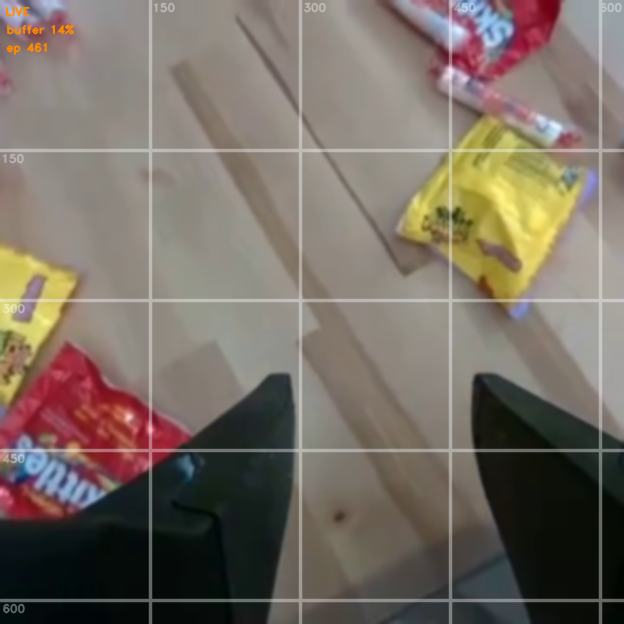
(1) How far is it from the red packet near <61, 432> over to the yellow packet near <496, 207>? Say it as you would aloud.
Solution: eight inches
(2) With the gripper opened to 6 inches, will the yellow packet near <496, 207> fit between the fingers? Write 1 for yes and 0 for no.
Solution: 1
